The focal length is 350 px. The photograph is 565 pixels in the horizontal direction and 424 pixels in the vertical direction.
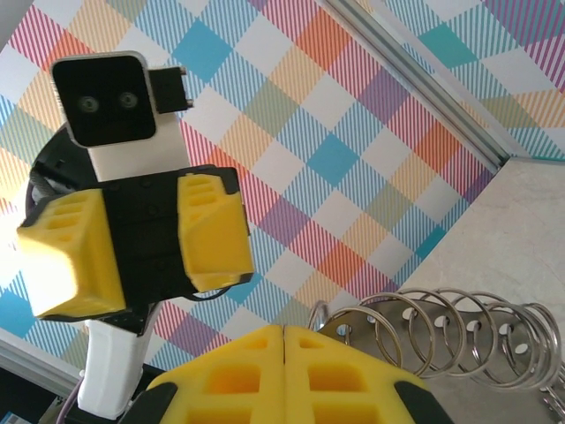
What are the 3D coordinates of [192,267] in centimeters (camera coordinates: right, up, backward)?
(-2.8, -1.8, -11.4)

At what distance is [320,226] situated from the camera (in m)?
0.796

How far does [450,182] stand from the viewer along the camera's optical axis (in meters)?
0.815

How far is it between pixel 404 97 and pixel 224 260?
2.448 feet

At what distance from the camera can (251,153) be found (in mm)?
741

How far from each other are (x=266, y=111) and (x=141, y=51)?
0.268 m

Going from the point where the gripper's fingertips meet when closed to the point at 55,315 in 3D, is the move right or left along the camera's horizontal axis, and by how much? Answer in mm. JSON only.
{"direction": "left", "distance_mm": 82}

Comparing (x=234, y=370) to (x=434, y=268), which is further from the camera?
(x=434, y=268)

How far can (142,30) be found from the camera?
0.664 metres

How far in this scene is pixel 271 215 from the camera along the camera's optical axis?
2.547ft

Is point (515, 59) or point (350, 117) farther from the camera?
point (350, 117)

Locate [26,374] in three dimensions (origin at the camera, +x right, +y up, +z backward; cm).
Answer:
(-55.9, -35.8, -76.2)

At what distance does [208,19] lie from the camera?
67.4 centimetres

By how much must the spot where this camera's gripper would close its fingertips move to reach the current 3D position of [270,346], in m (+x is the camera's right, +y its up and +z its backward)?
(-0.003, 0.005, 0.015)

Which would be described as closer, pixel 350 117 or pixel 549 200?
pixel 549 200

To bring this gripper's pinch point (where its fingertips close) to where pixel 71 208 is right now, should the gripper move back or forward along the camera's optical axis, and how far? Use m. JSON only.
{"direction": "forward", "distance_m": 0.053}

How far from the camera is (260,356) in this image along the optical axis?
0.073 meters

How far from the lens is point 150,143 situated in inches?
7.53

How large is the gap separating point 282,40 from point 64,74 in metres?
0.617

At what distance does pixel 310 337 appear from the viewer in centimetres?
8.2

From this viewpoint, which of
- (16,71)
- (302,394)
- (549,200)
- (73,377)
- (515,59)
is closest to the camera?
(302,394)

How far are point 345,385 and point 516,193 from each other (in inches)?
29.76

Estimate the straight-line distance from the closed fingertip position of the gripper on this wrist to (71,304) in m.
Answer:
0.072

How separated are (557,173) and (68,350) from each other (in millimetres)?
1075

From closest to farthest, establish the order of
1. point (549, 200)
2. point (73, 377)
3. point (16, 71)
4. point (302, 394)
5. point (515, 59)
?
point (302, 394)
point (515, 59)
point (549, 200)
point (16, 71)
point (73, 377)

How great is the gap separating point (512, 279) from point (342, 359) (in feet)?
2.059

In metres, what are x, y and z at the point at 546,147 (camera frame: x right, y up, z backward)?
(0.512, 0.126, -0.657)
